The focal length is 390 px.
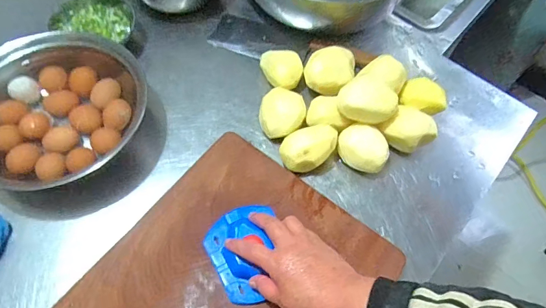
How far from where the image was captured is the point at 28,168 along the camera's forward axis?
559mm

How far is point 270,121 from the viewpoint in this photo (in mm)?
619

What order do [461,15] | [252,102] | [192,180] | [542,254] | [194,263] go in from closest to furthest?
[194,263], [192,180], [252,102], [461,15], [542,254]

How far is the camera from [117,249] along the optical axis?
530 millimetres

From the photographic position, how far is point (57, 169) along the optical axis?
568mm

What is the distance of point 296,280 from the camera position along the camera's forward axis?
422mm

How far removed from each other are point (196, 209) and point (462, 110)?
1.642ft

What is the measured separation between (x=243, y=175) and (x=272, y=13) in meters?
0.344

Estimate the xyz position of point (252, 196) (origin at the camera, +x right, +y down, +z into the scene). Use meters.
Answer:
(-0.030, 0.062, 0.569)

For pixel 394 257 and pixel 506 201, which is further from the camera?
pixel 506 201

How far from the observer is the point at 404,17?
2.606 ft

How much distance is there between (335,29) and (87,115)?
0.449 metres

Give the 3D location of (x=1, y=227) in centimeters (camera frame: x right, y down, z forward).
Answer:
(-38.7, 10.4, 55.7)

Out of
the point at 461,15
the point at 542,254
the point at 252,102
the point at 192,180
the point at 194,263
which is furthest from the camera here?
the point at 542,254

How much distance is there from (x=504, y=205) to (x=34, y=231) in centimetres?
150.7

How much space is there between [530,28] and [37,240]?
58.39 inches

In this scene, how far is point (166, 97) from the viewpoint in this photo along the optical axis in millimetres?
675

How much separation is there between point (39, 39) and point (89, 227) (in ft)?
0.983

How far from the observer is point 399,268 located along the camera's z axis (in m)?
0.534

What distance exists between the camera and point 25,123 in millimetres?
583

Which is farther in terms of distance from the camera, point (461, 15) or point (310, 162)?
point (461, 15)

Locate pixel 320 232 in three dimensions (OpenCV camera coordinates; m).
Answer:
(0.067, 0.112, 0.553)
